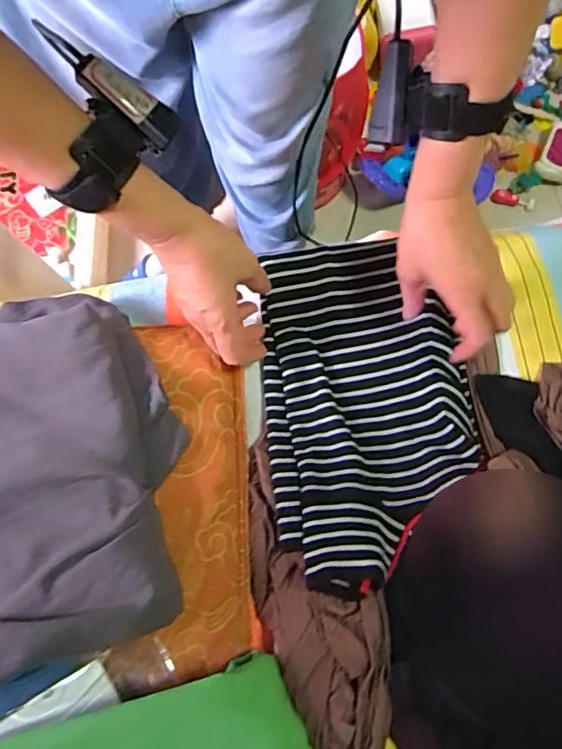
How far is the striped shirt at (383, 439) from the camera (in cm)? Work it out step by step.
Endpoints: (336, 244), (377, 589)
Physical size ≈ 31.9 cm
Size in pixels = √((377 - 336)² + (589 - 244)²) = 347 px
Focal length ≈ 540 px
Distance from the camera = focal length · physical size / size in pixels = 540 · 31.9 / 347 = 49.6 cm
